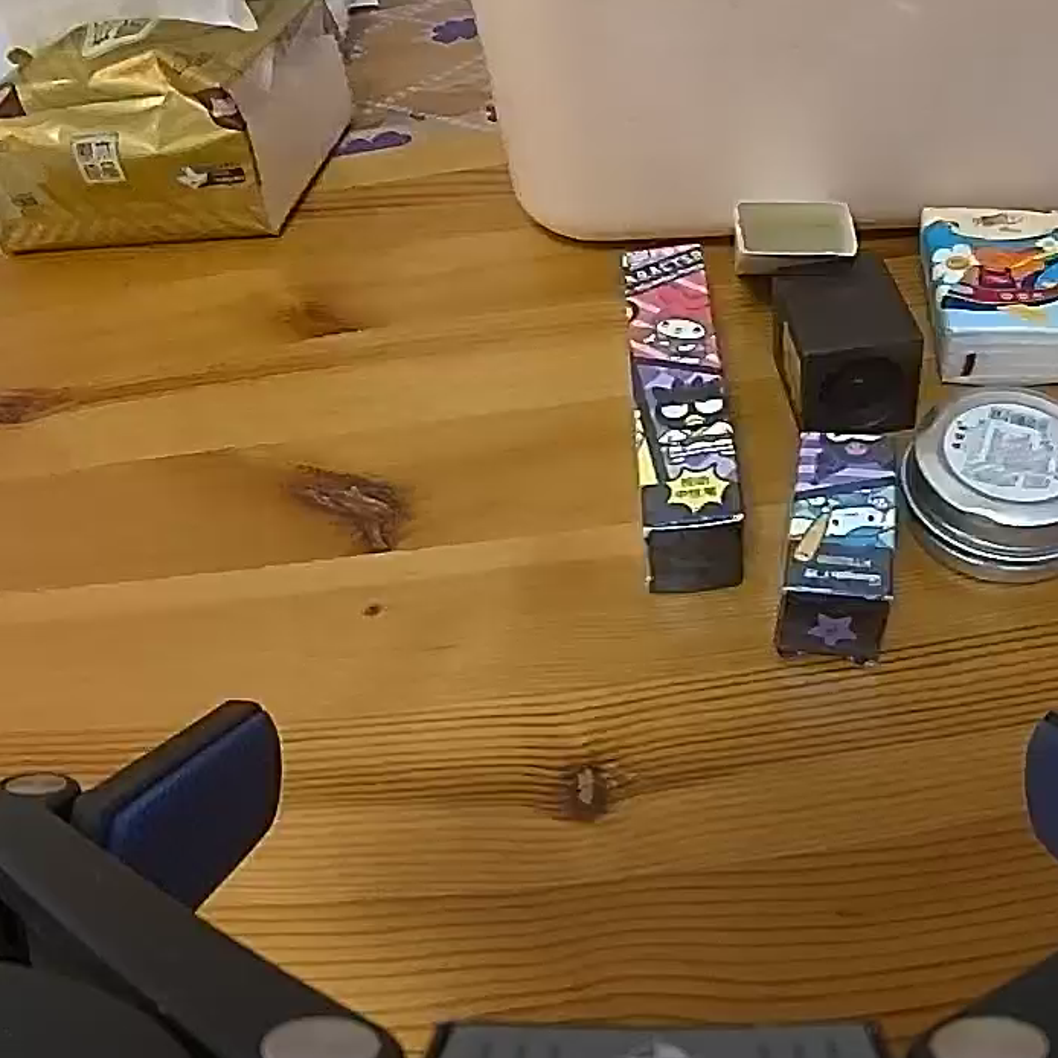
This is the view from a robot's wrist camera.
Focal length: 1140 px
For the gold tissue box at 154,136 to be centred across the width of the image, it must move to the right.
In this shot, the vertical image direction of the pink plastic bin at 886,60 with respect to the long cartoon box at 683,410 is up.
Carrying the short cartoon box at 840,540 to the gold tissue box at 154,136 means a horizontal move to the left in the frame.
Horizontal move in the image needed to bring the pink plastic bin at 886,60 to the long cartoon box at 683,410: left.
direction to move the gold tissue box at 154,136 to reach the dark brown box at 848,357, left or right: right
In distance from the camera, the gold tissue box at 154,136 compared with the short cartoon box at 840,540 is farther.
Moving the round tin at 1008,479 over to the long cartoon box at 683,410 requires a horizontal shift in the frame to the left.
The short cartoon box at 840,540 is the target; the vertical direction the gold tissue box at 154,136 needs to travel in the image is down.
